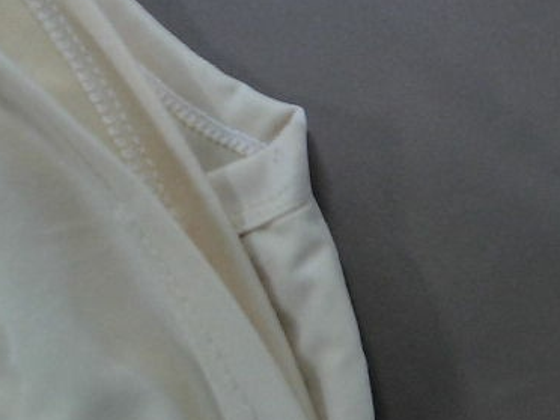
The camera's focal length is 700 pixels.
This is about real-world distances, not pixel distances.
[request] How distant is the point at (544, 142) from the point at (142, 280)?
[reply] around 10.3 centimetres
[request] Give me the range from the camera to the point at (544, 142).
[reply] around 16.5 centimetres
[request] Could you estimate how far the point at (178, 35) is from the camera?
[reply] around 18.4 centimetres
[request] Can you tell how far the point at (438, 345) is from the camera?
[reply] around 16.7 centimetres
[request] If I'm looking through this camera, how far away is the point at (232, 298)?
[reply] around 16.7 centimetres
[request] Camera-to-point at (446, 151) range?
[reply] around 17.0 centimetres
